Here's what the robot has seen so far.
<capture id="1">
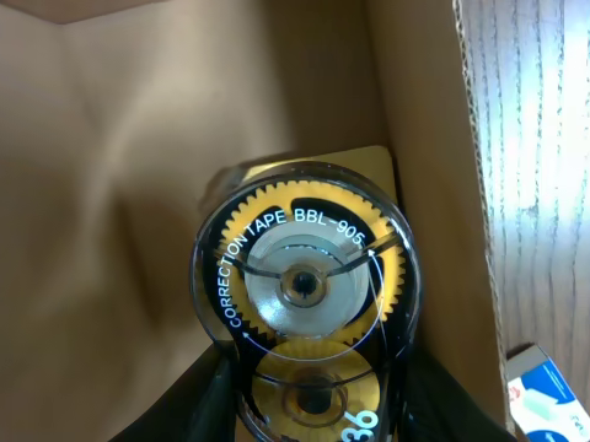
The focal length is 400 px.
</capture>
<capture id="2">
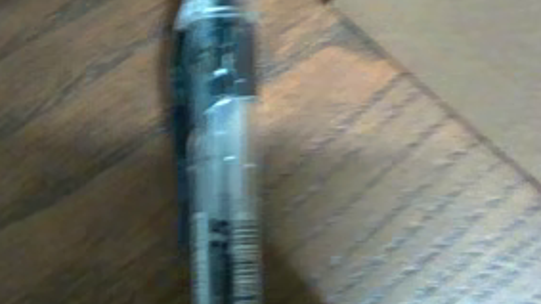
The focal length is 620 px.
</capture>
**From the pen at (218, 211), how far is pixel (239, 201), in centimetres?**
0.4 centimeters

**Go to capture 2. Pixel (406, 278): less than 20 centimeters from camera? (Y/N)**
Y

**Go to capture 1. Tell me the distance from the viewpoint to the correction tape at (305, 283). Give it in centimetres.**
8.3 centimeters

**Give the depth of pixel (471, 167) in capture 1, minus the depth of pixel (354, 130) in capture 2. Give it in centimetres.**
-2.7 centimeters

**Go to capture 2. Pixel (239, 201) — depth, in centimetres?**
10.0 centimeters

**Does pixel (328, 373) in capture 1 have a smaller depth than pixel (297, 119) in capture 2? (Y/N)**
Y

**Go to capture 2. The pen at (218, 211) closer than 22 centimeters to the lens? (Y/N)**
Y

